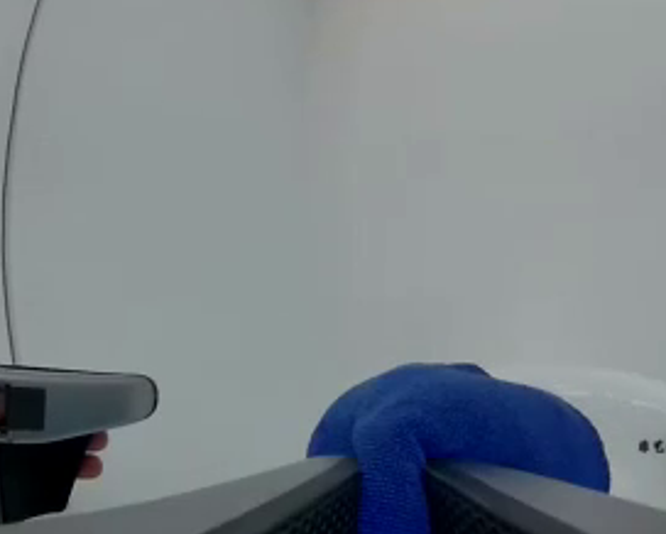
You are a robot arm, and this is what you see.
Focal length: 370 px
camera range to the point at (179, 246): 78.7 centimeters
camera-to-point at (113, 358) distance: 66.7 centimeters
closest to lens, the point at (84, 444) or the point at (525, 30): the point at (84, 444)
the point at (525, 30) to the point at (334, 508) dist: 83.7 centimeters
